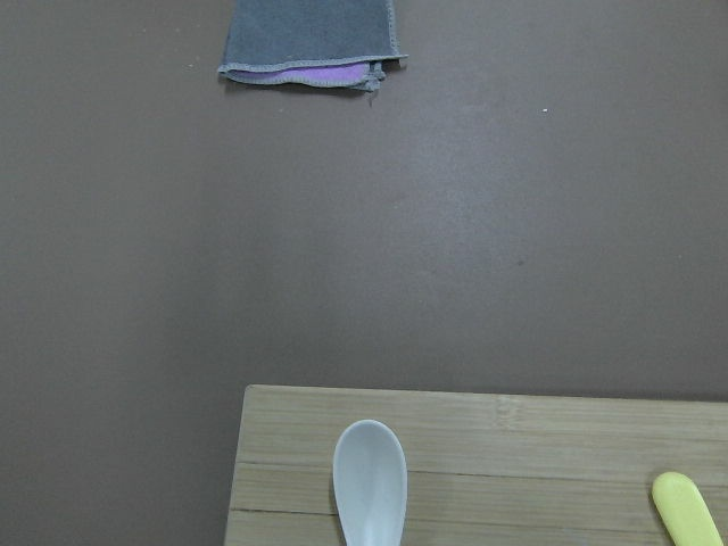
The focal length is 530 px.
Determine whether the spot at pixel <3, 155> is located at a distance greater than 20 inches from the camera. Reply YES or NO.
NO
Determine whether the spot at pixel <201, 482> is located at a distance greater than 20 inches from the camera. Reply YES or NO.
NO
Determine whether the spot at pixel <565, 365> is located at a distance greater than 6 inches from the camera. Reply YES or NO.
YES
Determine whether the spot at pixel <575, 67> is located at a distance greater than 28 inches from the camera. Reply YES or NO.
NO
